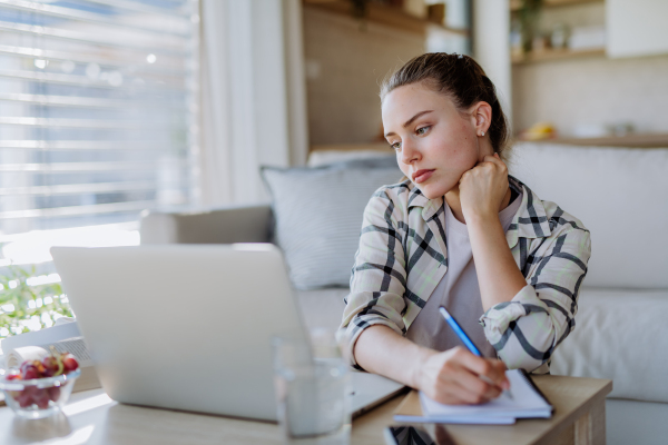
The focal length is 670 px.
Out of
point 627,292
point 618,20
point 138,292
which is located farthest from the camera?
point 618,20

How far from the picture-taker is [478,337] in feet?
3.77

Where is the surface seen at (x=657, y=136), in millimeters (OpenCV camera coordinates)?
(1272, -339, 2646)

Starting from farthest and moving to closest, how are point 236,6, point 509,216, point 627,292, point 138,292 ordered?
point 236,6 → point 627,292 → point 509,216 → point 138,292

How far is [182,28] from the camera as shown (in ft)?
8.90

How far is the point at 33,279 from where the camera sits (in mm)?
2033

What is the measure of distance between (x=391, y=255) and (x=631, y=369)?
81 centimetres

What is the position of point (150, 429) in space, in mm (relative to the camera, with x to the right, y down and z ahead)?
(-206, 233, 757)

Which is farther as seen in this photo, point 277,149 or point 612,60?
point 612,60

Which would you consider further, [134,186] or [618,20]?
[618,20]

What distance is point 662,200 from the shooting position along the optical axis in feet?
6.34

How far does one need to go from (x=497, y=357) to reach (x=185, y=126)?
1.94 metres

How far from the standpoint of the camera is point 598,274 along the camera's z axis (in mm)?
1965

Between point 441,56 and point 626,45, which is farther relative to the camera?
point 626,45

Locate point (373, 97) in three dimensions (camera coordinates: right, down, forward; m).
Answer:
(0.22, -0.71, 3.82)

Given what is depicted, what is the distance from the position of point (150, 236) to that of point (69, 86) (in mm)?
700

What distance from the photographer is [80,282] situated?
0.78m

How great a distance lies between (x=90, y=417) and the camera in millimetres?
822

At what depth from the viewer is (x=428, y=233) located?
3.78 ft

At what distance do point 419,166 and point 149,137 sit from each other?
1.74m

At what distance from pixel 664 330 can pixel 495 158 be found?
0.72 m

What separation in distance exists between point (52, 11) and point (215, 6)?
2.35ft

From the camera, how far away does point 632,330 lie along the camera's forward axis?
1593mm
